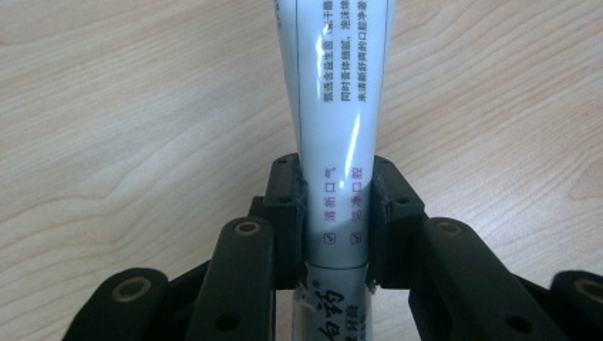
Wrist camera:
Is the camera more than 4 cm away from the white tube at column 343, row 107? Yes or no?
Yes
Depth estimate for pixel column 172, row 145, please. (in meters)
0.173 m
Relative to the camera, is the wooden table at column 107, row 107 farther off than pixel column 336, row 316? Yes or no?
Yes
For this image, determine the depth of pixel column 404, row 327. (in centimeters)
16.3 cm
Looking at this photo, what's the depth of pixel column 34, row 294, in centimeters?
16.2 cm
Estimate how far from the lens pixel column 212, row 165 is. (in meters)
0.172 m
